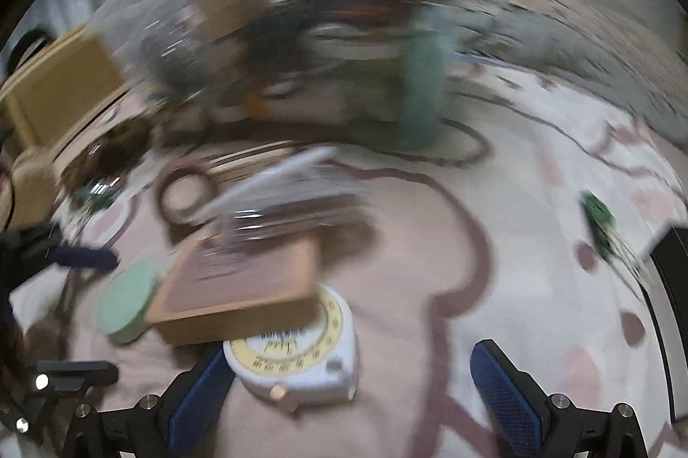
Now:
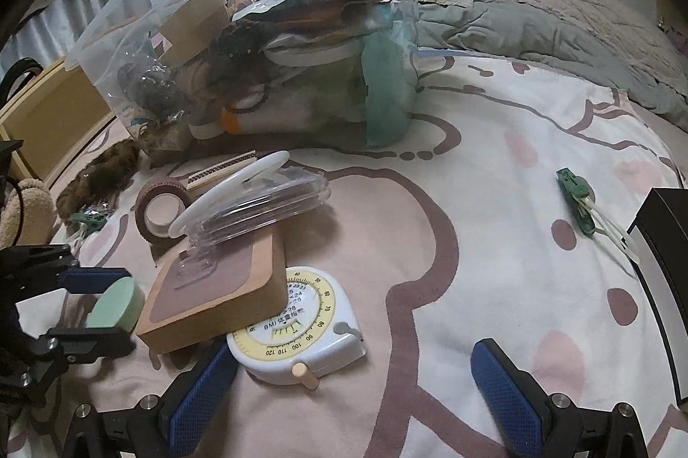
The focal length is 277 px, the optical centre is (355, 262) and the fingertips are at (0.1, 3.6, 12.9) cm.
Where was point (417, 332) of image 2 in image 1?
[449, 339]
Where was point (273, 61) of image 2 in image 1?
[313, 49]
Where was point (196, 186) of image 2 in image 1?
[219, 172]
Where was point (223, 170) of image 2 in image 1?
[250, 158]
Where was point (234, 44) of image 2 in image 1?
[273, 26]
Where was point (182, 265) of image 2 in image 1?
[203, 256]
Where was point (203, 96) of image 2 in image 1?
[229, 77]
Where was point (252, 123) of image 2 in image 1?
[281, 110]
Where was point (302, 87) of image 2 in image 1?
[339, 80]
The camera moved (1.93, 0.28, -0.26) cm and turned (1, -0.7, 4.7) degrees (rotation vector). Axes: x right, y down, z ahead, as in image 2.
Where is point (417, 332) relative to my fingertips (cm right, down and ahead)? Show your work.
In image 1: (449, 339)
Lens distortion: too large to triangulate
Depth: about 10.5 cm
Right of the camera = (x - centre x) * depth / focal length = (417 - 355) * 10.5 / 277 = 2.4 cm
Down from the camera = (y - centre y) * depth / focal length = (332 - 262) * 10.5 / 277 = 2.7 cm
From the fingertips = (right, down, depth) - fingertips = (2.4, 2.7, 10.5) - (0.1, 3.6, 12.9) = (2.3, -0.9, -2.4) cm
Between the fingers? maybe
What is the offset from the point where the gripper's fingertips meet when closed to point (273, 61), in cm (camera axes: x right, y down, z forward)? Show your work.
In image 1: (313, 49)
Lens distortion: too large to triangulate
Depth: about 14.9 cm
Right of the camera: about -5.8 cm
Down from the camera: about -14.1 cm
From the fingertips = (right, down, depth) - fingertips = (-5.8, -14.1, 14.9) - (0.1, 3.6, 12.9) = (-5.9, -17.7, 2.0) cm
Between the fingers? no
